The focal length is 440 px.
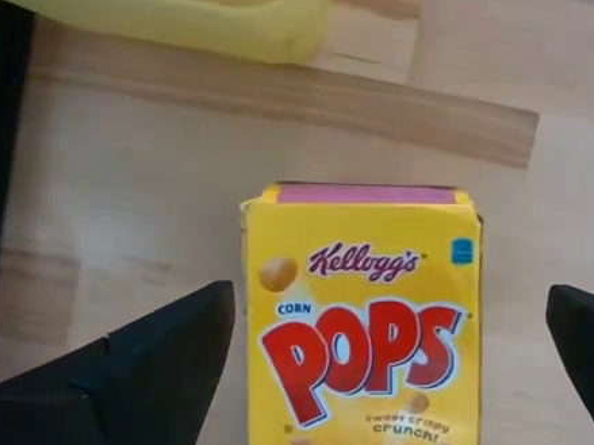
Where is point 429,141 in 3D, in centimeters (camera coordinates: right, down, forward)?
(5.2, -3.2, 16.5)

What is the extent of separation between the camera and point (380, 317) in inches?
5.21

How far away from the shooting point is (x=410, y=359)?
131 millimetres

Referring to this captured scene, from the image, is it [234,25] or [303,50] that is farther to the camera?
[303,50]

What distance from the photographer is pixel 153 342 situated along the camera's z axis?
7.7 cm

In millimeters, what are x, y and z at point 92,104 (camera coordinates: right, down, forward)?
(-81, -47, 187)

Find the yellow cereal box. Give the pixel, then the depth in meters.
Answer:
(360, 341), 0.133 meters

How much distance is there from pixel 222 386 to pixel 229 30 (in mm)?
136

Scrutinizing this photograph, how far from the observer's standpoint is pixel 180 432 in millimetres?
85

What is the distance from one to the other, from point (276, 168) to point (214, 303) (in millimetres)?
89

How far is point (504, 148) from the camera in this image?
161mm

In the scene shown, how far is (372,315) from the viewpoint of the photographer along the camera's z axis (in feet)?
0.435

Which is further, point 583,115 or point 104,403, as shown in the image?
point 583,115

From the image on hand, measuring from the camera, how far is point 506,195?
6.36 inches

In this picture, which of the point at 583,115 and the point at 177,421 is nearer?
the point at 177,421

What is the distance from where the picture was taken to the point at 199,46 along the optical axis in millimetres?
175

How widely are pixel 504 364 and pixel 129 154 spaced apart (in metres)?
0.173
